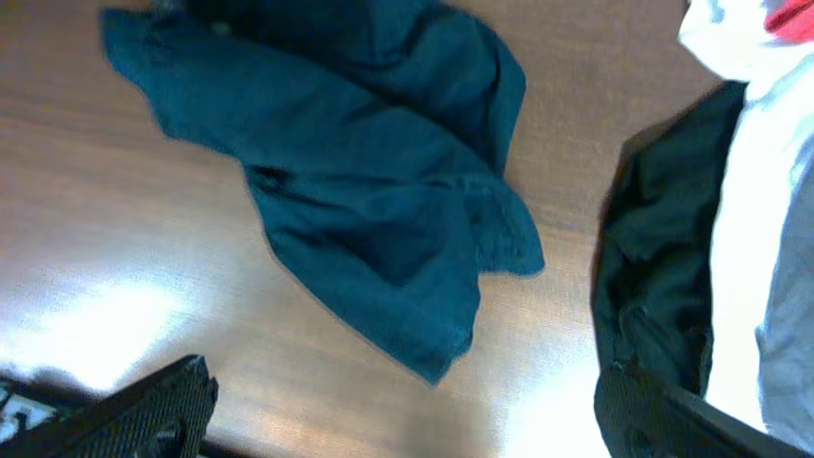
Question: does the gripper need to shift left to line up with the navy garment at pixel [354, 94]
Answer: yes

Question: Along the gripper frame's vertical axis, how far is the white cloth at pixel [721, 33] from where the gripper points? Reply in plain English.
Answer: Go 0.077 meters up.

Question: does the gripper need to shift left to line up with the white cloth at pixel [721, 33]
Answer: no

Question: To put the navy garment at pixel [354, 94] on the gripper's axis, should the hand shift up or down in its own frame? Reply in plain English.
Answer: It's up.

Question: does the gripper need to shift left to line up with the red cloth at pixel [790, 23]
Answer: no

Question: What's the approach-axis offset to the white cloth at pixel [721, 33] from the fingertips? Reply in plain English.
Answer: Roughly 0.325 meters ahead of the tips.

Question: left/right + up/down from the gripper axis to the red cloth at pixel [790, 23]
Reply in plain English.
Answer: It's 0.316 meters right and 0.084 meters up in the gripper's frame.

